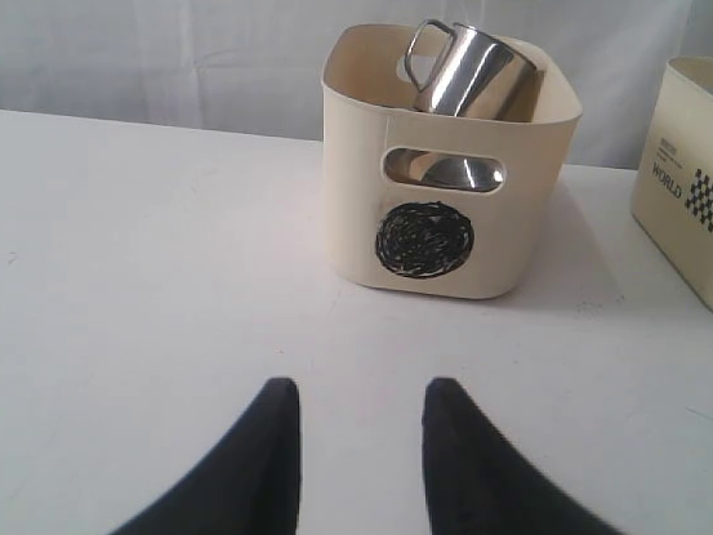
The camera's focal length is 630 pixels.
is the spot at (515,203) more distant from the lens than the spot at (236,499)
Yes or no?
Yes.
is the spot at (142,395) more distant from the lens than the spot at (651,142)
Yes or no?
No.
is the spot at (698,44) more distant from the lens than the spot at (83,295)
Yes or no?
Yes.
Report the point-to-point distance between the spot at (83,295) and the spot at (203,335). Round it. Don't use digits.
Four inches.
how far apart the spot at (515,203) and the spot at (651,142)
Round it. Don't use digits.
Nine inches.
